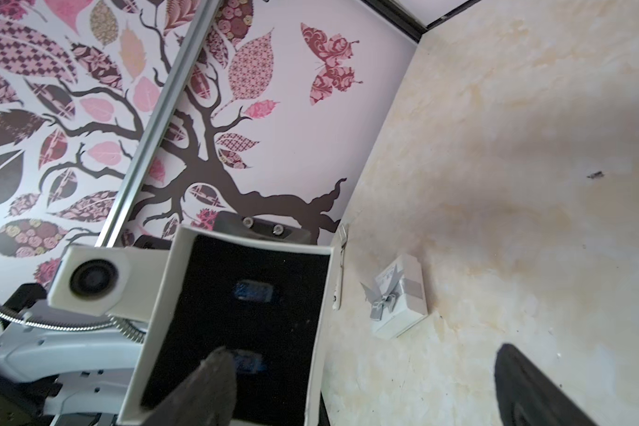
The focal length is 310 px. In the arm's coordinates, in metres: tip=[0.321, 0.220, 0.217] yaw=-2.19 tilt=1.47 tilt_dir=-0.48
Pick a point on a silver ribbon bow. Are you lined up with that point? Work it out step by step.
Silver ribbon bow: pixel (382, 301)
Going straight down, the gripper lands: below the picture
Offset right in the picture ≈ -0.192 m
Offset up in the picture ≈ 0.192 m
Picture right, in the arm's axes = (cos(yaw), sin(yaw)) = (cos(-2.19), sin(-2.19)) = (-0.580, -0.814)
Picture up, in the arm's axes = (-sin(yaw), cos(yaw)) = (0.814, -0.580)
Move = offset right × picture right + offset up × picture up = -0.192 × (-0.580, -0.814) + 0.192 × (0.814, -0.580) = (0.268, 0.045) m
Target = tip + move = (0.321, 0.220) + (0.268, 0.045) = (0.589, 0.265) m
Distance to move = √(0.268² + 0.045²) = 0.272 m
Lined up (within 0.02 m)? 0.272 ≥ 0.02, so no
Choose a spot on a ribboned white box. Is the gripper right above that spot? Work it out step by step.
Ribboned white box: pixel (410, 310)
Going straight down, the gripper lands: below the picture
Offset right in the picture ≈ -0.157 m
Offset up in the picture ≈ 0.165 m
Picture right, in the arm's axes = (cos(yaw), sin(yaw)) = (cos(-2.19), sin(-2.19)) = (-0.580, -0.814)
Picture up, in the arm's axes = (-sin(yaw), cos(yaw)) = (0.814, -0.580)
Move = offset right × picture right + offset up × picture up = -0.157 × (-0.580, -0.814) + 0.165 × (0.814, -0.580) = (0.225, 0.032) m
Target = tip + move = (0.321, 0.220) + (0.225, 0.032) = (0.546, 0.252) m
Distance to move = √(0.225² + 0.032²) = 0.227 m
Lined up (within 0.02 m)? 0.227 ≥ 0.02, so no
